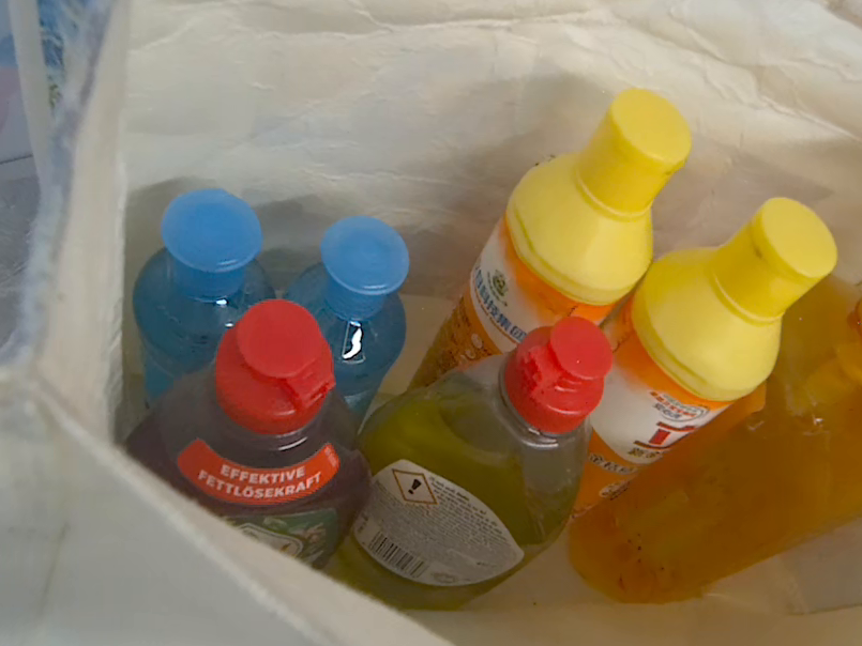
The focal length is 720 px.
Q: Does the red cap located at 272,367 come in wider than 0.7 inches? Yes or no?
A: yes
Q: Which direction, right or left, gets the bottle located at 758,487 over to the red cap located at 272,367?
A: left
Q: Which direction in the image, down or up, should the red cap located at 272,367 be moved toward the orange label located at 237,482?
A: down
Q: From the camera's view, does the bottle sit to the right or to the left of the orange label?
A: right
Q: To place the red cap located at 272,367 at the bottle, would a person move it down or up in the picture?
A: down
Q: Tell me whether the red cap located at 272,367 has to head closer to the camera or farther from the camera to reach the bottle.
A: farther
